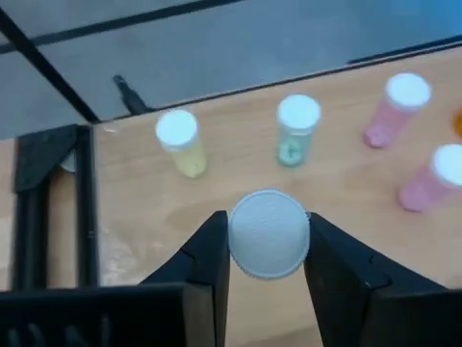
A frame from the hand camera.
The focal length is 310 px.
Seen from the camera, does reaching the white cap at pixel (268, 221) from its left put the hand between the pale yellow bottle at pixel (177, 124) and the white cap at pixel (268, 221)?
Answer: yes
If the robot grabbed the white cap at pixel (268, 221) when it meant to grab the pale yellow bottle at pixel (177, 124), did it err to the right or left?
Answer: right
